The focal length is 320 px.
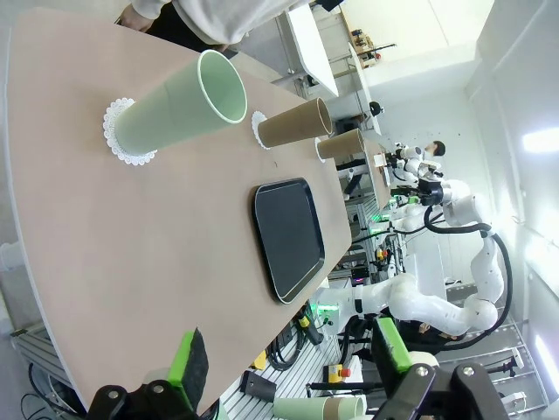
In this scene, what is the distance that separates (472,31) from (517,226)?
9.571ft

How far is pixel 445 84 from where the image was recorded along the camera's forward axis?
4124mm

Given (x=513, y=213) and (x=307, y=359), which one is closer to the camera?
(x=307, y=359)

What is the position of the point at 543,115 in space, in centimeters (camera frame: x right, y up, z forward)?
(265.0, 97.2, 225.6)

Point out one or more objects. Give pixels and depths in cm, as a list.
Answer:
- mint cup (179, 105): 30.1 cm

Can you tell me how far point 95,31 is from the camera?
336mm

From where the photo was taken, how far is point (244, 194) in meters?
0.623

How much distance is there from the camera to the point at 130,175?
377 mm

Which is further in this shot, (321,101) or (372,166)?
(372,166)

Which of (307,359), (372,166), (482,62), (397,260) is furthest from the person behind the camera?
(482,62)

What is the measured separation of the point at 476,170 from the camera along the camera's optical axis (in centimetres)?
460.6

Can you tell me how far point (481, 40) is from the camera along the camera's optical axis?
3.111 meters

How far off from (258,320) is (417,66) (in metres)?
4.173

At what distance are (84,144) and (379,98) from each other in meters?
4.845

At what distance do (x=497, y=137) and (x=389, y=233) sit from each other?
8.417ft

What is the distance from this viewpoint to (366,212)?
282.4 cm

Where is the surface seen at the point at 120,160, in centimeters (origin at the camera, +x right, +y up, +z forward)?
(-20.3, 6.6, 36.4)

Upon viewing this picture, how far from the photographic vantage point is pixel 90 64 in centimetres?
33.0
